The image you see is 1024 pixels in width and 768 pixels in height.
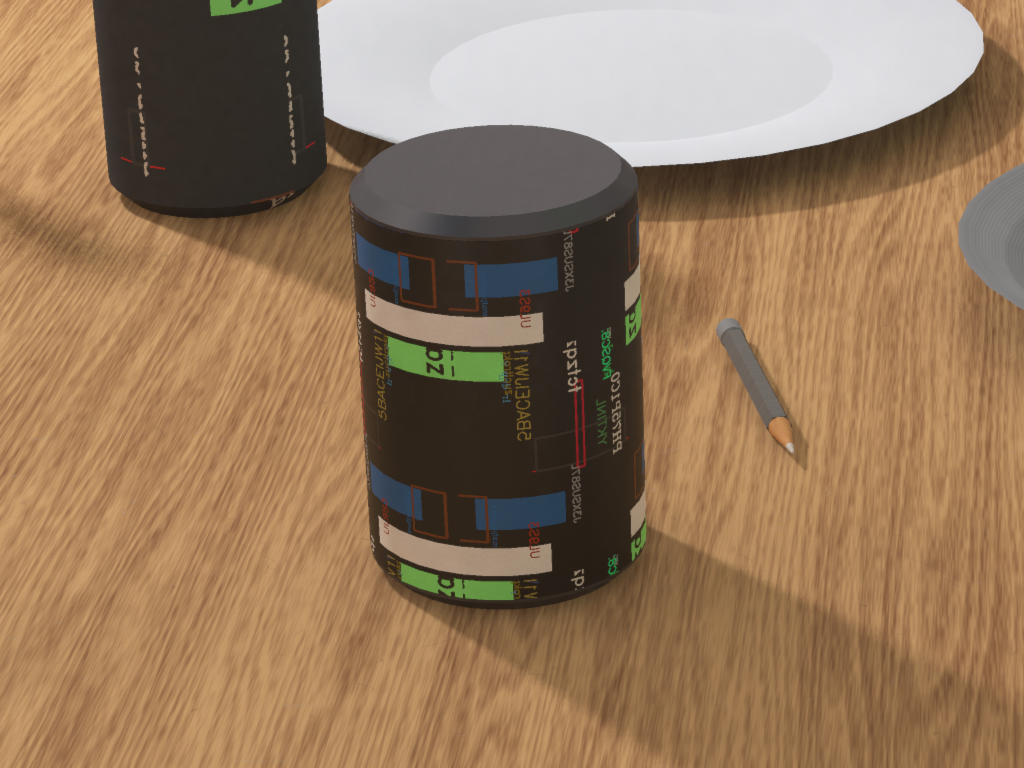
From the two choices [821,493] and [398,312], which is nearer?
[398,312]

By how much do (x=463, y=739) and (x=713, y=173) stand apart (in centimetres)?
38.7

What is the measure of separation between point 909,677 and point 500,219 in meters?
0.153

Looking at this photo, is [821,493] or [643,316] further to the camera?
[643,316]

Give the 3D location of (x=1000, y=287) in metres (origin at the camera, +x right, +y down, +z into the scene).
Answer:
(0.145, -0.029, 1.018)

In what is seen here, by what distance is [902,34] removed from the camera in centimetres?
127.1

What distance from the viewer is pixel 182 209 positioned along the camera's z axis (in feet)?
3.785

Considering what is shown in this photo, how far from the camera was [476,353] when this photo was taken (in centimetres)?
86.1

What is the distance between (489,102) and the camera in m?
1.242

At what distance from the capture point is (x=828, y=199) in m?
1.153

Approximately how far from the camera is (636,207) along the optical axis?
877mm

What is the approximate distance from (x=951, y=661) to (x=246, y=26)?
38.1 centimetres

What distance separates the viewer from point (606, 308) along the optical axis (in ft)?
2.853

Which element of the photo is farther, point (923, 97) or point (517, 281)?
point (923, 97)

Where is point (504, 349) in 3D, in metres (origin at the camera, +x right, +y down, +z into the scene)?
(-0.002, -0.009, 0.861)

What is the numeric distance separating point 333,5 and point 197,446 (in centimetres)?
36.0

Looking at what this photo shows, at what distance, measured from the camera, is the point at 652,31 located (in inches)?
51.50

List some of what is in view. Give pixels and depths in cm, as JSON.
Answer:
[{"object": "plate", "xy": [644, 69], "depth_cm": 126.8}, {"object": "can", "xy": [501, 364], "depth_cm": 86.2}]
